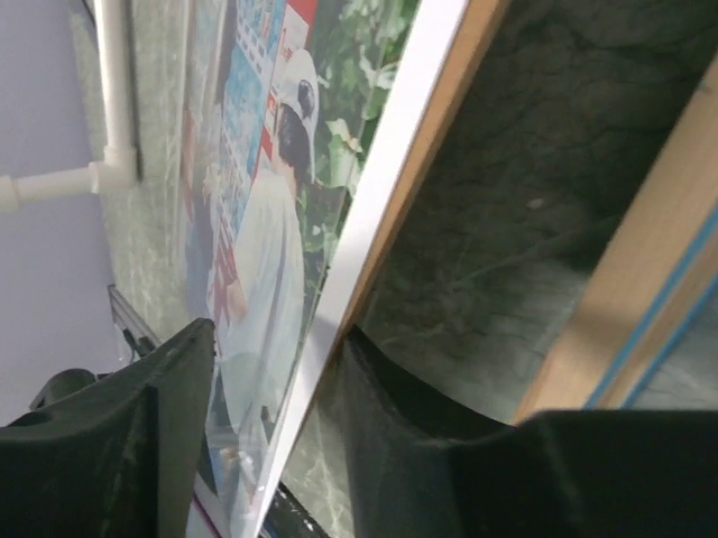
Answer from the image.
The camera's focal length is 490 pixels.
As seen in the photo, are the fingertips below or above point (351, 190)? Below.
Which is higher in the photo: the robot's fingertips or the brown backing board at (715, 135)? The brown backing board at (715, 135).
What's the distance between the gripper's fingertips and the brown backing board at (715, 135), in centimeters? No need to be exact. 11 cm.
